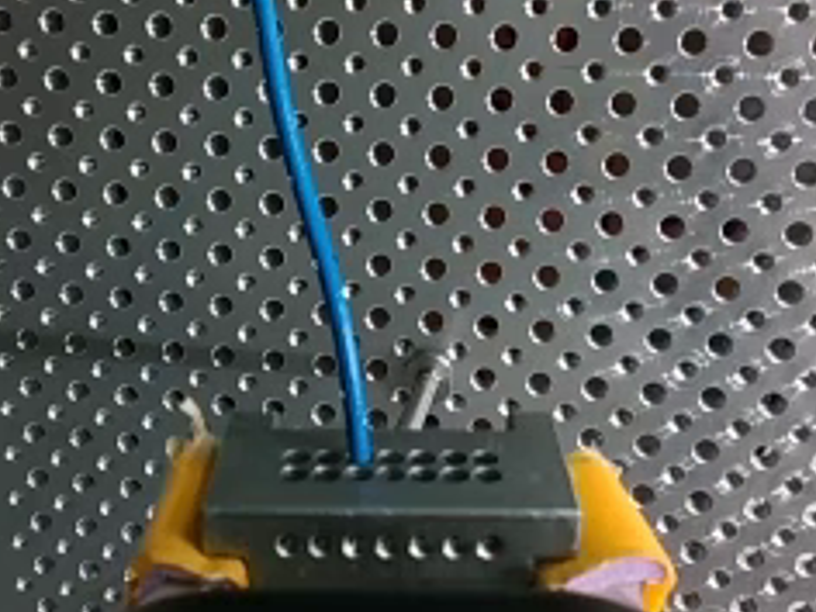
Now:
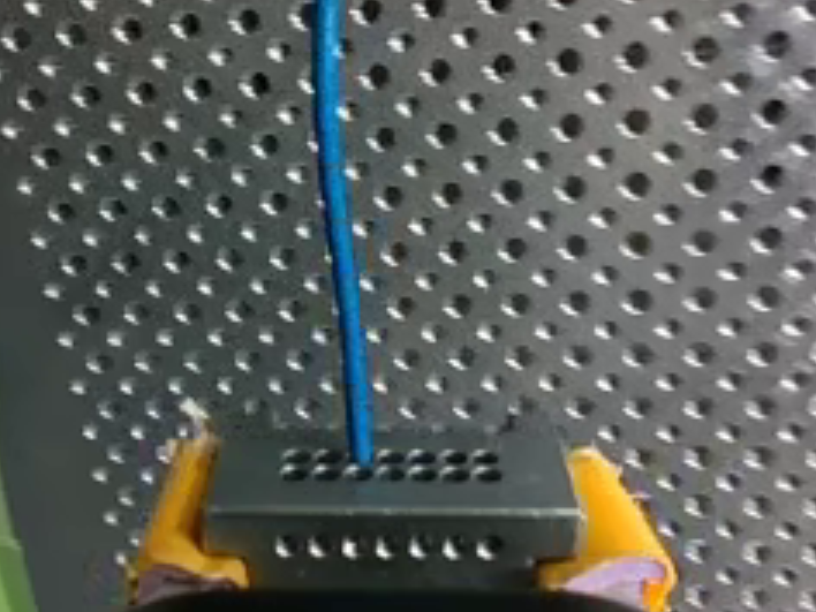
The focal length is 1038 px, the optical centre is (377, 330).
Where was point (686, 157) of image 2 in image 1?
hidden
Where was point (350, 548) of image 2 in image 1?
moved
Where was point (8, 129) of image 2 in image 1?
[11, 494]
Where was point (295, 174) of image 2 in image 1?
hidden
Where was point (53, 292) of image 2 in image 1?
out of view
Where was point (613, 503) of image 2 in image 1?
on the gripper
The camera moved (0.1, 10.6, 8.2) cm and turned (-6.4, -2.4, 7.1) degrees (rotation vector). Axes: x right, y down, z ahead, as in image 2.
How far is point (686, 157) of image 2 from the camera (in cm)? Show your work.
Match in image 1: hidden, so can't triangulate
Depth ≈ 32.6 cm
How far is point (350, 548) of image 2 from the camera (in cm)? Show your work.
Match in image 1: it moved, so can't triangulate
Depth ≈ 11.1 cm
